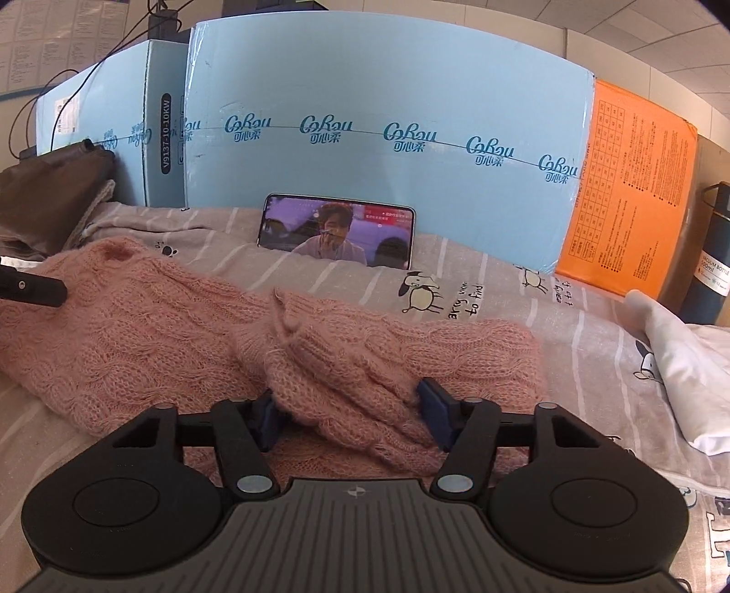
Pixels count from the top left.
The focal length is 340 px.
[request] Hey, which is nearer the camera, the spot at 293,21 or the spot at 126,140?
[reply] the spot at 293,21
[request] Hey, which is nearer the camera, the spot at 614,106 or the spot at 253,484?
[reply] the spot at 253,484
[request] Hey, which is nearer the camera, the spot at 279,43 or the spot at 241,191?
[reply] the spot at 279,43
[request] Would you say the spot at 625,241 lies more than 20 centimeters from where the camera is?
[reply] yes
